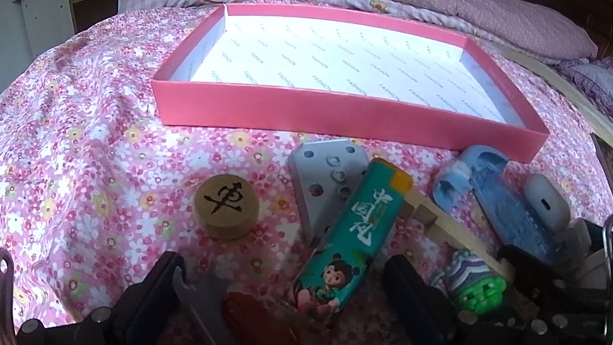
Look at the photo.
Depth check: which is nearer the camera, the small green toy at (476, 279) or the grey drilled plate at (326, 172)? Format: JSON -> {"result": "small green toy"}
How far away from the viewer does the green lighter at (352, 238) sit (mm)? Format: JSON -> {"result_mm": 109}
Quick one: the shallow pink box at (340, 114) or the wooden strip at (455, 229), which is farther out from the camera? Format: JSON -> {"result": "shallow pink box"}
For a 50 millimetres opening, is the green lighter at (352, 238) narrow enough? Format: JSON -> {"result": true}
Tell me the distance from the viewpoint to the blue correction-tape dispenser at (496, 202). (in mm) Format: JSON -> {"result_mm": 132}
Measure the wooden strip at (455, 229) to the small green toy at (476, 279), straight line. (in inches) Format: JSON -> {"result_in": 1.2}
